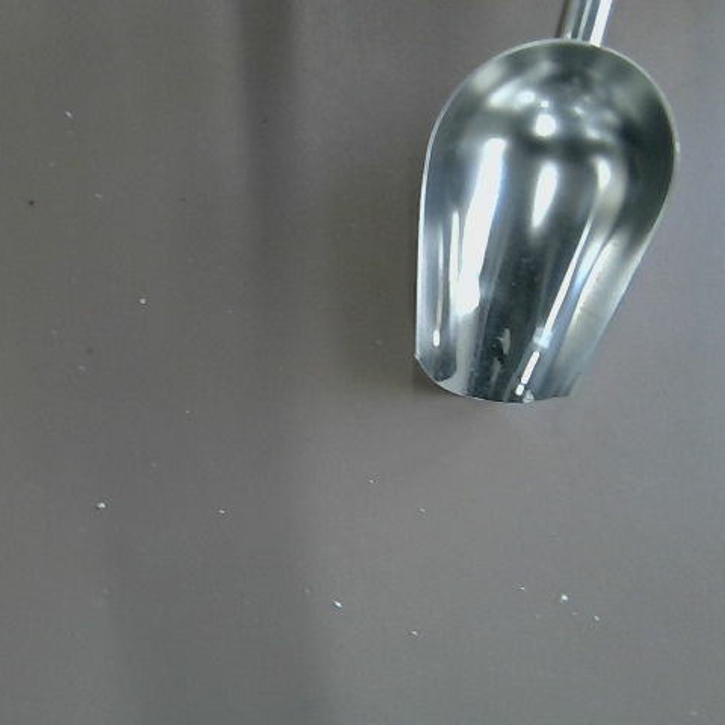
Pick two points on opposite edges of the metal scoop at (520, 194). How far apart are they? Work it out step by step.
Physical span ≈ 9.6 cm
Opposite edges: (424, 177), (656, 219)
Span in the image = √((656 − 424)² + (219 − 177)²) = 236 px
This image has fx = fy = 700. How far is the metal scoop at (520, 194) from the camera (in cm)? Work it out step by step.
Depth = focal length × physical span ÷ span in the image = 700 × 9.6 ÷ 236 = 28.5 cm
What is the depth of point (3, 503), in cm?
32.2
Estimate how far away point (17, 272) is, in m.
0.32
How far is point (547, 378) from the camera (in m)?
0.30
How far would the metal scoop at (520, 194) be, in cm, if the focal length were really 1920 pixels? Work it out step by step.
Depth = focal length × physical span ÷ span in the image = 1920 × 9.6 ÷ 236 = 78.1 cm
